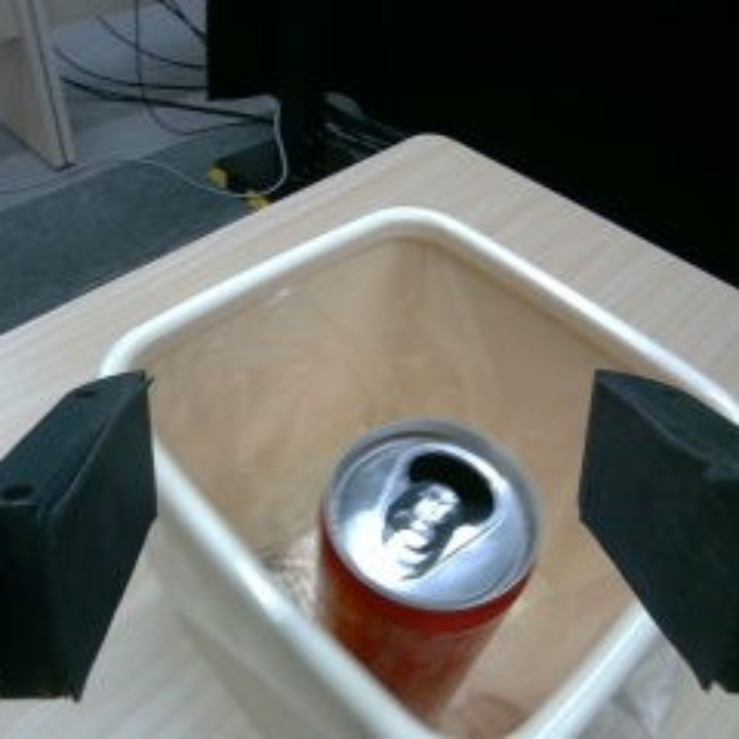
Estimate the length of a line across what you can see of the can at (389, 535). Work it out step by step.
Actual span ≈ 5.2 cm
Edge pixels: (325, 494), (506, 611)
Apparent span = √((506 − 325)² + (611 − 494)²) = 216 px
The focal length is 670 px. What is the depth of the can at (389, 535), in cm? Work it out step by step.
Depth = focal length × actual span ÷ apparent span = 670 × 5.2 ÷ 216 = 16.1 cm
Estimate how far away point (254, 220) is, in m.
0.500
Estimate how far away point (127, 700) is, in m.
0.275
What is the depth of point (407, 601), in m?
0.153
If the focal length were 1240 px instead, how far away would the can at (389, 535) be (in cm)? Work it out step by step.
Depth = focal length × actual span ÷ apparent span = 1240 × 5.2 ÷ 216 = 29.9 cm
